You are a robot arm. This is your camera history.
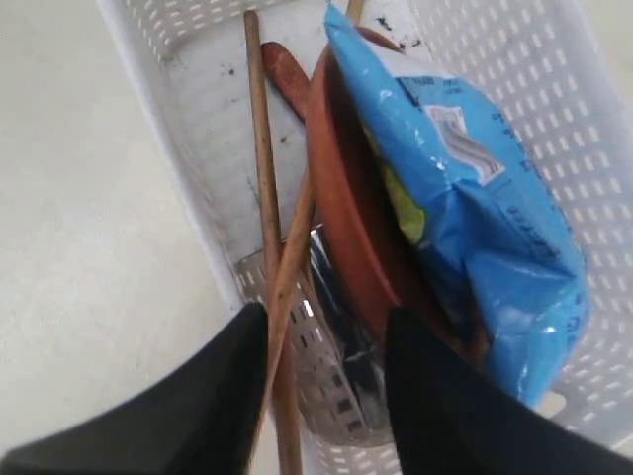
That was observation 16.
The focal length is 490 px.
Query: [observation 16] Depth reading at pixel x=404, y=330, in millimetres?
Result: 103 millimetres
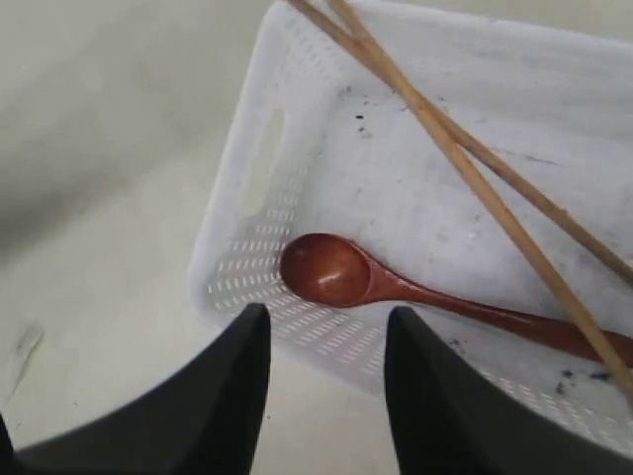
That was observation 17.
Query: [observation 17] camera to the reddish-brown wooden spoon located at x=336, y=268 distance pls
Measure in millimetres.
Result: 266 millimetres
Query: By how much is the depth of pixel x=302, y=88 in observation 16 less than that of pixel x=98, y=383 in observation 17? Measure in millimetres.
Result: 94 millimetres
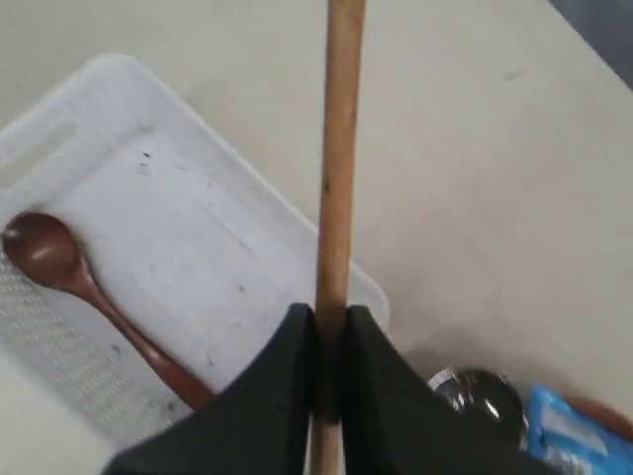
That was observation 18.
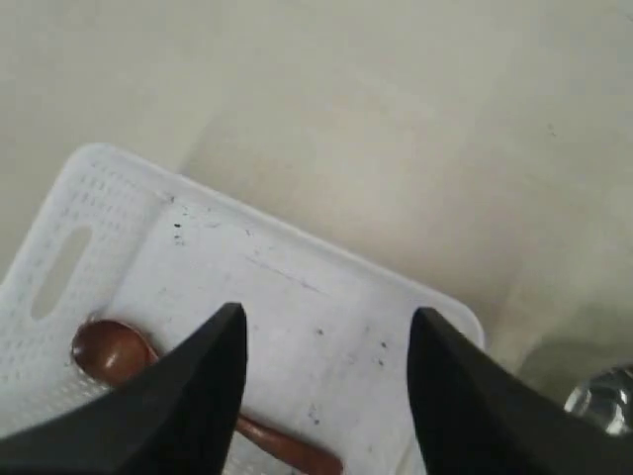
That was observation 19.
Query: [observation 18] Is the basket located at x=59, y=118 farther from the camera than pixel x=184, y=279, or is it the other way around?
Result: pixel x=184, y=279
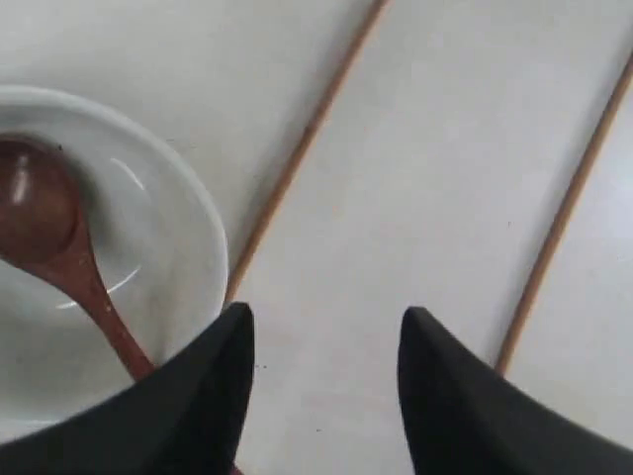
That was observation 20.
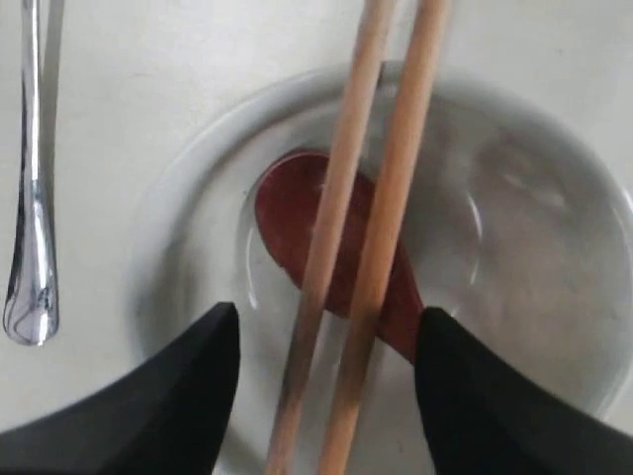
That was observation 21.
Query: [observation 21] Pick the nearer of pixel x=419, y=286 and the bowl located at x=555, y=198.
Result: the bowl located at x=555, y=198
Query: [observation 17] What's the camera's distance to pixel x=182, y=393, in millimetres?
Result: 75 millimetres
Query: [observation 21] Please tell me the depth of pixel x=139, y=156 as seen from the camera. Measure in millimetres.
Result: 165 millimetres
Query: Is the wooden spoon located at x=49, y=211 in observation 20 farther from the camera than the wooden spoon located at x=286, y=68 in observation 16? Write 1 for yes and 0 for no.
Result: 0
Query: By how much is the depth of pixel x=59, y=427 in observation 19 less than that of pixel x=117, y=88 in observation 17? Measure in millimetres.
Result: 268 millimetres
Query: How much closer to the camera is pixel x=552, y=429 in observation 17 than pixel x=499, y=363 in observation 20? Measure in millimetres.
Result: 244 millimetres
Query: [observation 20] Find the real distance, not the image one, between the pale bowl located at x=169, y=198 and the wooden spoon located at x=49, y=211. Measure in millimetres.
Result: 45 millimetres
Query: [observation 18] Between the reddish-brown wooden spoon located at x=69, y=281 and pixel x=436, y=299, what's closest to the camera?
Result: the reddish-brown wooden spoon located at x=69, y=281
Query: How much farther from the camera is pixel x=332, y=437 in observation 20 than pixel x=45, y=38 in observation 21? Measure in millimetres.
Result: 147 millimetres
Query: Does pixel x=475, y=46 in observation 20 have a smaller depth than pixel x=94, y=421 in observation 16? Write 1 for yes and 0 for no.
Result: 0
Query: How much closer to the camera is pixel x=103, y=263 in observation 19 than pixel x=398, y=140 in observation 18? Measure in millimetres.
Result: 74 millimetres
